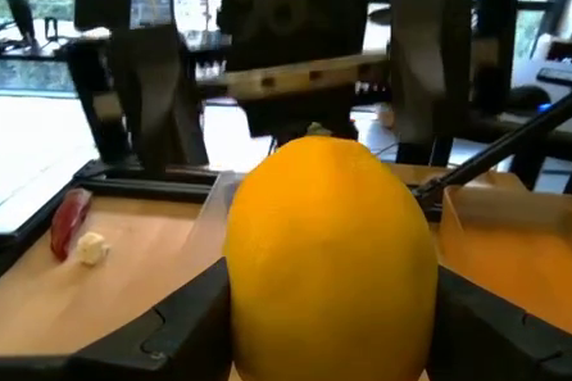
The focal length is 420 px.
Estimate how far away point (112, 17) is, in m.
2.173
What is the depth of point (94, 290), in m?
0.460
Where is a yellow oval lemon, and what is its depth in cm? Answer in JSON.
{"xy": [330, 248], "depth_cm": 7.5}
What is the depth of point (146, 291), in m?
0.461
